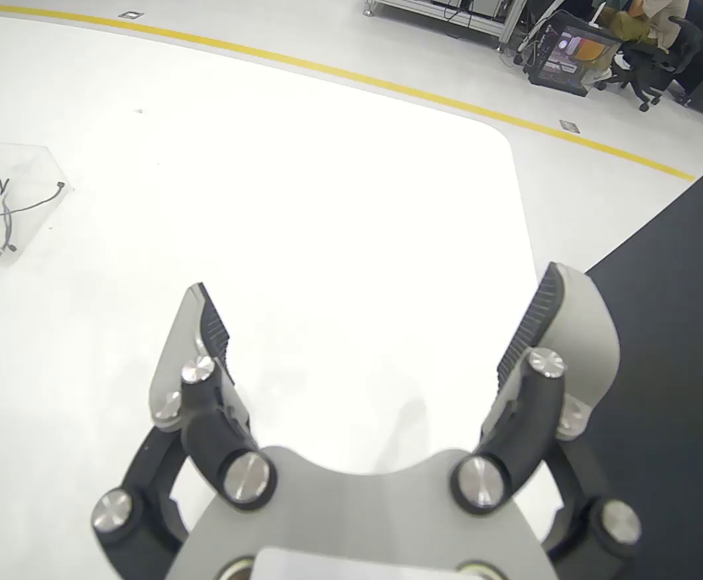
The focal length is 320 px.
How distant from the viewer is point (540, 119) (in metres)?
1.948

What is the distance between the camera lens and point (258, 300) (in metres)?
0.250

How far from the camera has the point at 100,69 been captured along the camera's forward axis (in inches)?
14.40

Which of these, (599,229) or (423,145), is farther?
(599,229)

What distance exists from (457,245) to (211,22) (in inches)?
107.07

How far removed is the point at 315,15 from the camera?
7.412ft

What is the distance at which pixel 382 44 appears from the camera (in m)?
2.175

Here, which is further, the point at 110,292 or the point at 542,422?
the point at 110,292

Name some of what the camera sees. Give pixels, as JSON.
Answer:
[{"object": "cable", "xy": [10, 216]}]

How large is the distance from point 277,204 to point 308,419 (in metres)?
0.197

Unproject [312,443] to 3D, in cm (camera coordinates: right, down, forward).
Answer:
(-2.4, 9.6, 20.6)

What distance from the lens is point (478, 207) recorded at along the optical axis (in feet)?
1.129

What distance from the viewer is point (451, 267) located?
29.6 cm

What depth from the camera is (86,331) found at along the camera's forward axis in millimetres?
215

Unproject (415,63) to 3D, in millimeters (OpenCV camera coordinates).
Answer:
(463, -1624, 2090)

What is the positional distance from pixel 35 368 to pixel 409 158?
395 millimetres

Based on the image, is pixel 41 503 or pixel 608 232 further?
pixel 608 232

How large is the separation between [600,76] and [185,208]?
3222 millimetres
